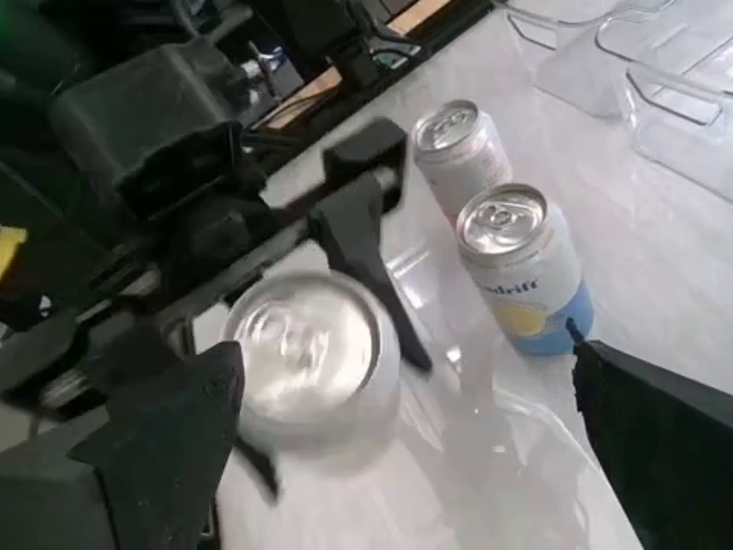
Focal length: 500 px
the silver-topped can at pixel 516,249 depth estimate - 27.7 centimeters.
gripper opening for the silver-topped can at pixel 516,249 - 5.9 centimeters.
